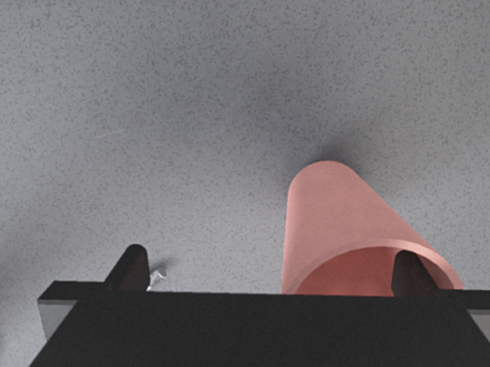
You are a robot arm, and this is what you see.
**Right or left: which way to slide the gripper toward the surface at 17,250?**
left

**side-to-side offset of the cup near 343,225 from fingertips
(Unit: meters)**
0.027 m right

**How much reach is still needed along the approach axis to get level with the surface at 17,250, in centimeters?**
7.9 cm

